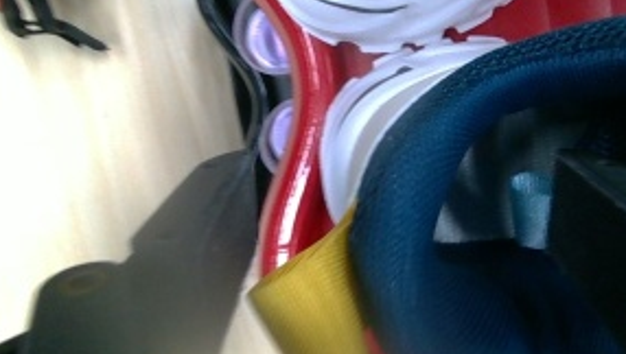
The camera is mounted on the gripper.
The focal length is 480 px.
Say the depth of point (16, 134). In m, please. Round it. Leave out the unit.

0.44

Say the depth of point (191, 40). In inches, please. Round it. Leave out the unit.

18

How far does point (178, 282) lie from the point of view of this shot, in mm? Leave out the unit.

70

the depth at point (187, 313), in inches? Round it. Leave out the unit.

3

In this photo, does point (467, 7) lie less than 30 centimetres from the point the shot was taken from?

yes

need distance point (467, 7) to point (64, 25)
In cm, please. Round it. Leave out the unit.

38

